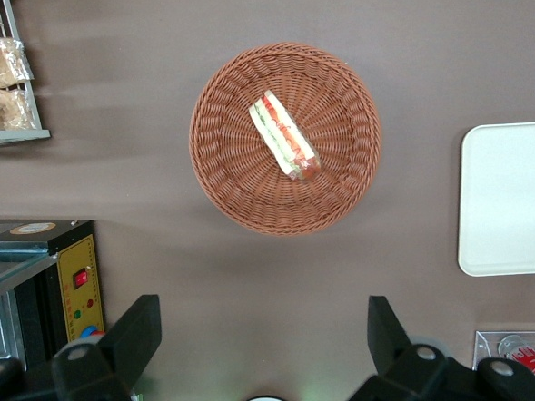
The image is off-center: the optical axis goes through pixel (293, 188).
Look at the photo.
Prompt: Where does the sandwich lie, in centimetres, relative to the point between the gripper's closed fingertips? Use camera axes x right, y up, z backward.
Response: [-0.1, 12.4, -32.4]

